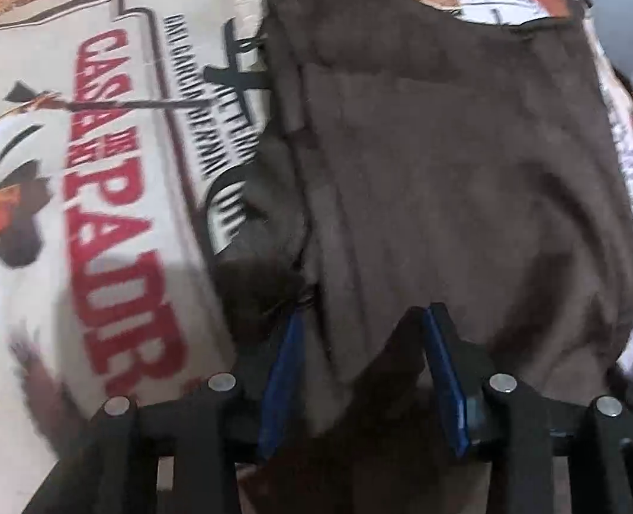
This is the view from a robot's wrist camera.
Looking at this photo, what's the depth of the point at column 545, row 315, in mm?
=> Looks like 138 millimetres.
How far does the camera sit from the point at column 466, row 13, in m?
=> That's 0.23 metres.
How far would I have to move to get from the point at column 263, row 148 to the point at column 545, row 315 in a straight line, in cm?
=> It's about 14 centimetres.
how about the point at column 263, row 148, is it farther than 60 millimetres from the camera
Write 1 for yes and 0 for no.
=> 1
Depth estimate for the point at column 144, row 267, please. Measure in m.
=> About 0.12 metres from the camera.
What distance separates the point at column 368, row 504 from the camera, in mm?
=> 113 millimetres.
